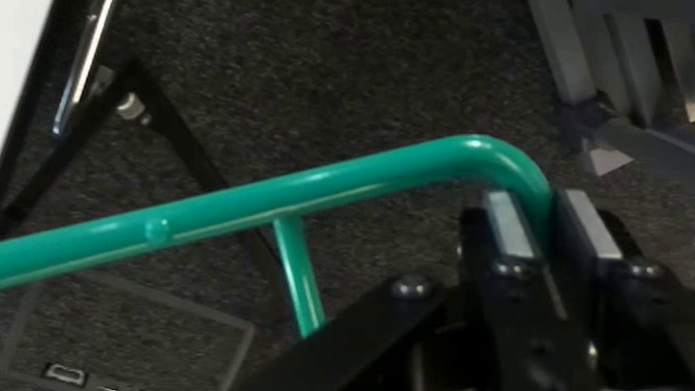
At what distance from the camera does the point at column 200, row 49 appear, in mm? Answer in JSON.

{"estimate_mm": 992}

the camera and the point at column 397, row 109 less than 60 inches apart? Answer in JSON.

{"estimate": true}

